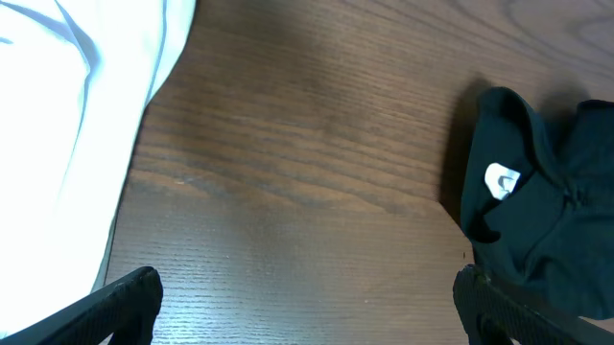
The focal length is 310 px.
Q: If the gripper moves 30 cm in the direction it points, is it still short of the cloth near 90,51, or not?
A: no
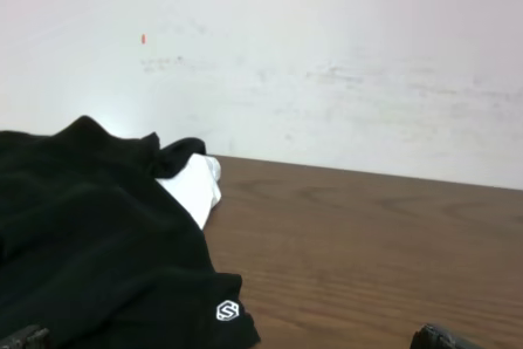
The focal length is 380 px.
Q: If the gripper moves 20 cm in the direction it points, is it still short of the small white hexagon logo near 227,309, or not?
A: no
